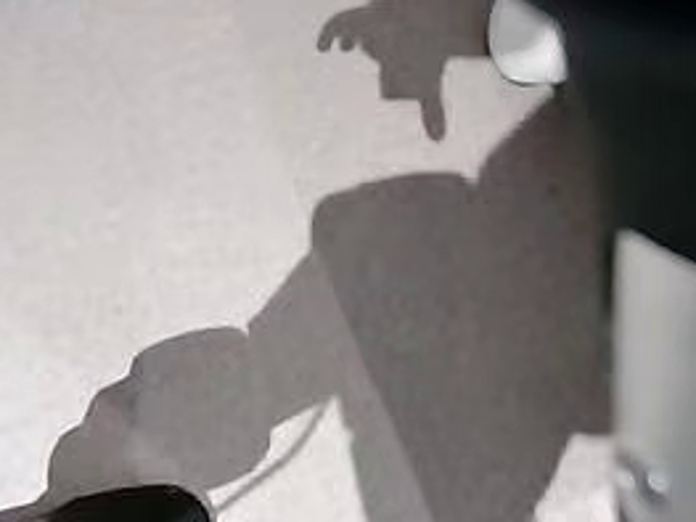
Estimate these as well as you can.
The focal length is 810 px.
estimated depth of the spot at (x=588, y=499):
67.5 centimeters
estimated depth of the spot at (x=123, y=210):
62.5 centimeters
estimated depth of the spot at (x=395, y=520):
62.6 centimeters
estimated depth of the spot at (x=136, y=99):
65.0 centimeters
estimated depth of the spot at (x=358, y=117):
70.2 centimeters
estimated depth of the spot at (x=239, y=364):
62.1 centimeters
